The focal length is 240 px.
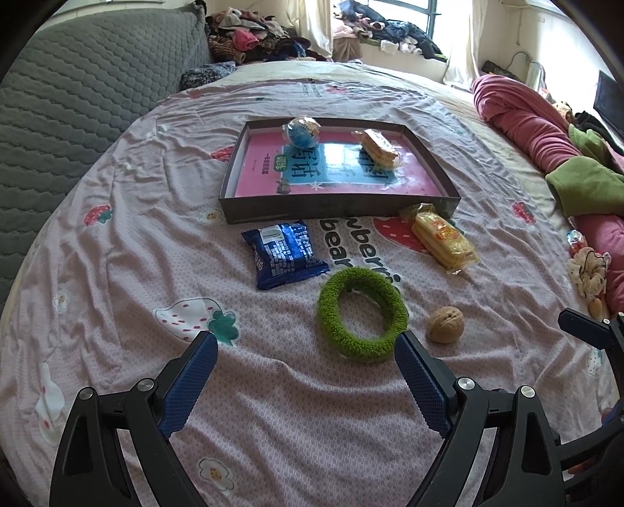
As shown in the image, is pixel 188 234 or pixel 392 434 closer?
pixel 392 434

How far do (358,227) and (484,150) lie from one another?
0.47 m

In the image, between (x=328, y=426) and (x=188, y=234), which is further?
(x=188, y=234)

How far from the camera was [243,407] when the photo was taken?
0.15 metres

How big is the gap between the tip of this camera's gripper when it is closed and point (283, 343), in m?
0.06

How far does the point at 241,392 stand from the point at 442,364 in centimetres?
13.9

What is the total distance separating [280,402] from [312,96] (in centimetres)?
66.6

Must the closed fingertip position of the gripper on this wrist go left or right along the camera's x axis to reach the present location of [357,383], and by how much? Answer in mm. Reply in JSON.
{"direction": "right", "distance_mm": 37}

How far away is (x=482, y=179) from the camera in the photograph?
0.35 meters

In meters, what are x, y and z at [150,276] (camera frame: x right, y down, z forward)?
(-0.163, 0.009, 0.212)

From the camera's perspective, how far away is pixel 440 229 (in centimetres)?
23.2

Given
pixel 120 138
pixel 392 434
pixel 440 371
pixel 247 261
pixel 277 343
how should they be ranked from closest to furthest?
1. pixel 440 371
2. pixel 392 434
3. pixel 277 343
4. pixel 247 261
5. pixel 120 138

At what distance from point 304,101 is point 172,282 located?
51.9 centimetres

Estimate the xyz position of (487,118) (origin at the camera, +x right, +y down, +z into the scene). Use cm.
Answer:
(68.8, -57.1, 59.6)

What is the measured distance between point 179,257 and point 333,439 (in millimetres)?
223

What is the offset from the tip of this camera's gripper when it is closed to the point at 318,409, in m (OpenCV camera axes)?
(0.008, 0.066, 0.020)

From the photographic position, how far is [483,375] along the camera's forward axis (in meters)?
0.15

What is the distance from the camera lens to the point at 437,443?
0.12 m

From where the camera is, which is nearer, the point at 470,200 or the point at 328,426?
the point at 328,426

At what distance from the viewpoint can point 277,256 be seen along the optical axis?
0.22 meters

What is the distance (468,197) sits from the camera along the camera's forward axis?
1.015 ft

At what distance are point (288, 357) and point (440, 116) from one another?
2.377ft

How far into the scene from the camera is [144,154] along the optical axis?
375 millimetres

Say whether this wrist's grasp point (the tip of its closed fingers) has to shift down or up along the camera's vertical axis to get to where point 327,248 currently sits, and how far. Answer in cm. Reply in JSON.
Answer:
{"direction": "up", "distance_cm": 5.5}

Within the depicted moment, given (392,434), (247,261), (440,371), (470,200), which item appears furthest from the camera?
(470,200)

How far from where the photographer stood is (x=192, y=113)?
0.48m

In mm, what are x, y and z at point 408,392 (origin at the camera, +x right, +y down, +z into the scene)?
(75, 93, 151)
